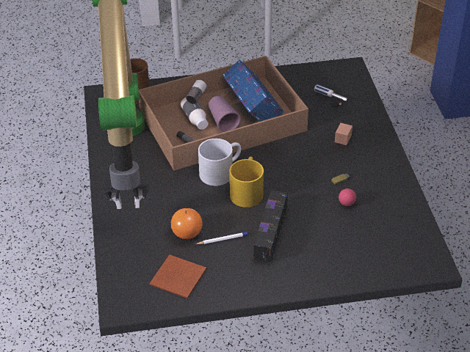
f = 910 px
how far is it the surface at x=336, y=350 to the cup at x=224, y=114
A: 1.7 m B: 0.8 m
B: 0.8 m
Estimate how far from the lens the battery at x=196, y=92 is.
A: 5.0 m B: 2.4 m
B: 2.4 m
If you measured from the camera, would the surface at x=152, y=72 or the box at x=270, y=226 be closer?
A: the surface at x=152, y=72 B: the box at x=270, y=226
B: the box at x=270, y=226
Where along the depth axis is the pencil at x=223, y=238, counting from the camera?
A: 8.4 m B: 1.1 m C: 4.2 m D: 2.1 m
D: 2.1 m
